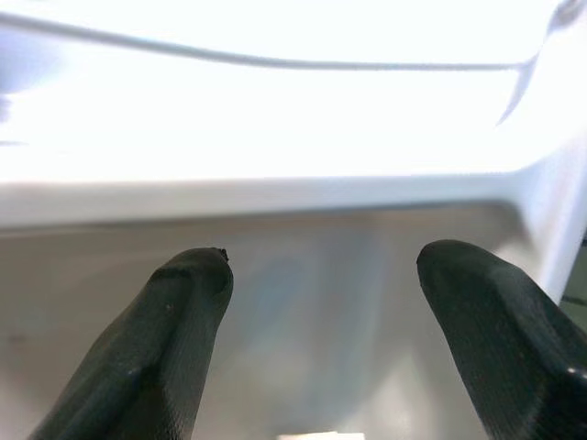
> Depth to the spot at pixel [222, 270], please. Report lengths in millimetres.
91 millimetres or so.
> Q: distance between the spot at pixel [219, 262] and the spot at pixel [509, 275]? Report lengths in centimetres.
About 6.5 centimetres.
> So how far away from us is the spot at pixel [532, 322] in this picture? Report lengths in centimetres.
The spot at pixel [532, 322] sits about 6.7 centimetres away.
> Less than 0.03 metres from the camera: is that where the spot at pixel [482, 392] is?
No
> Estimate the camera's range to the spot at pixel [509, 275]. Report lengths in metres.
It's roughly 0.078 metres from the lens.
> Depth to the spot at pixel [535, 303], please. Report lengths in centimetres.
7.0 centimetres or so.
